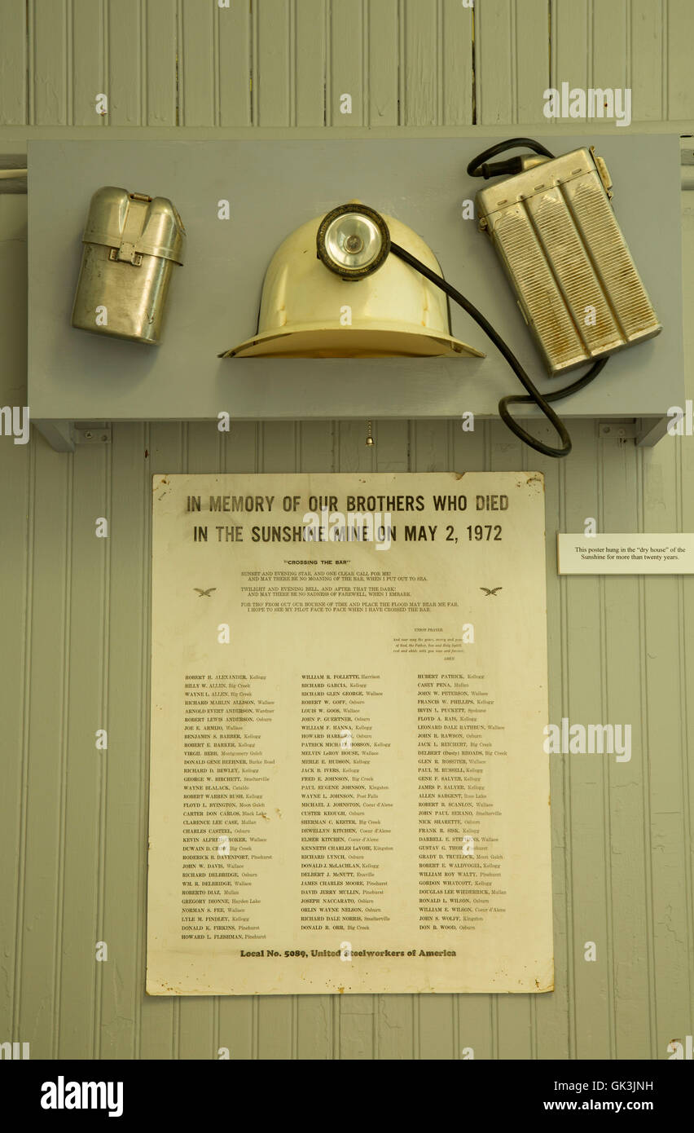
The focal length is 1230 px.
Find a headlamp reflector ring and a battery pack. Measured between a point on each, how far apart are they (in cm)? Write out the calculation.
Headlamp reflector ring: at (352, 240), depth ≈ 127.6 cm
Battery pack: at (568, 260), depth ≈ 133.9 cm
Difference across the image ≈ 23.5 cm
Depth difference = 133.9 − 127.6 = 6.3 cm
Distance = √(difference across the image² + depth difference²) = √(23.5² + 6.3²) = 24.3 cm
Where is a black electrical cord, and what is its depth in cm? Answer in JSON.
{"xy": [513, 363], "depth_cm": 132.8}
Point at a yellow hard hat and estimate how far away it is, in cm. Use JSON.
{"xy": [351, 293], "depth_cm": 127.2}
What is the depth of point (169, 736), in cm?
145.4
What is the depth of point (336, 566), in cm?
147.0
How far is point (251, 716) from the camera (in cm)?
145.4
